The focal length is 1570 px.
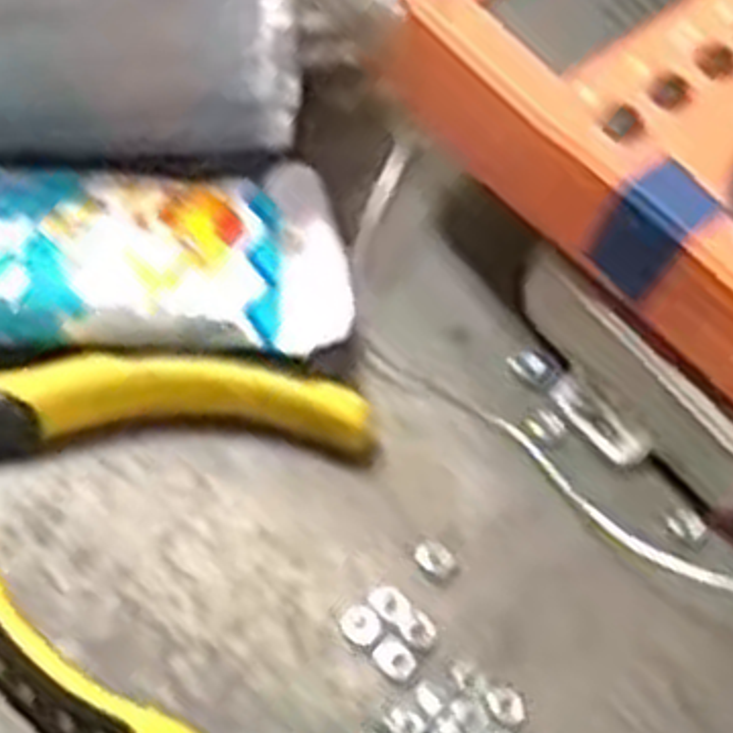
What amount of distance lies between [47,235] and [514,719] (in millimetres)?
149

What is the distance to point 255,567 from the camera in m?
0.339

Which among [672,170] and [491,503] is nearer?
[672,170]

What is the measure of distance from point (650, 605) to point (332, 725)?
0.075 m

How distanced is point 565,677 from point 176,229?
13.3cm

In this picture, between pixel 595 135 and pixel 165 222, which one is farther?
pixel 165 222

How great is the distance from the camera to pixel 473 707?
0.321m

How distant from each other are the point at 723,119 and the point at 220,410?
12.2cm

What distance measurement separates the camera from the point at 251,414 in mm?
348

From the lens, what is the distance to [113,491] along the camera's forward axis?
0.346m

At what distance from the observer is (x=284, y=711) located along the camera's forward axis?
32.0 centimetres

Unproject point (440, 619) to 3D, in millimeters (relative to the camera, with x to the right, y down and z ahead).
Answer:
(16, 54, 332)

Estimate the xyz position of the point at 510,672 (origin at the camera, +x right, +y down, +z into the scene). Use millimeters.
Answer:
(30, 65, 327)

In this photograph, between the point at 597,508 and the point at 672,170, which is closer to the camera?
the point at 672,170

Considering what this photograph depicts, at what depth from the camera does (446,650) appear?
1.074 feet

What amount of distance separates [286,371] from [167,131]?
0.238 ft

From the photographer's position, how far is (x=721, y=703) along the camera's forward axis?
328 mm

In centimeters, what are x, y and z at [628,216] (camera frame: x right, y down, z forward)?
(5.2, -3.0, 32.1)

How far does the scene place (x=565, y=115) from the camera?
1.069 ft

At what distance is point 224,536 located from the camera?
0.343 m

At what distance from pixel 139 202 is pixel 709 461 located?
14.1cm
